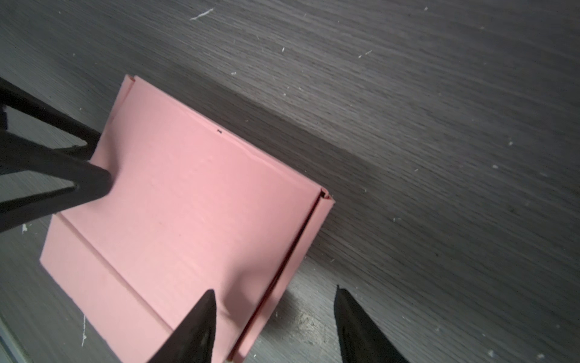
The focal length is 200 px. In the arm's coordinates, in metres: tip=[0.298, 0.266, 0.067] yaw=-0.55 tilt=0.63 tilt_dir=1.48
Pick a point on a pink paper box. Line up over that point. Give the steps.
Pink paper box: pixel (208, 217)
Where the gripper would land: (278, 292)
Offset right in the picture ≈ -0.038 m
Offset up in the picture ≈ 0.035 m
Picture right, in the arm's axes = (cos(yaw), sin(yaw)) = (cos(-0.55), sin(-0.55)) = (0.853, -0.523)
Picture up, in the arm's axes = (-sin(yaw), cos(yaw)) = (0.523, 0.853)
Move = offset right * picture right + offset up * picture up = -0.038 * (0.853, -0.523) + 0.035 * (0.523, 0.853) = (-0.014, 0.050) m
New position = tip + move = (0.298, 0.266) + (-0.014, 0.050) = (0.284, 0.316) m
Length of the move = sqrt((-0.014)^2 + 0.050^2) = 0.052 m
Already lined up (within 0.02 m)? 0.052 >= 0.02, so no
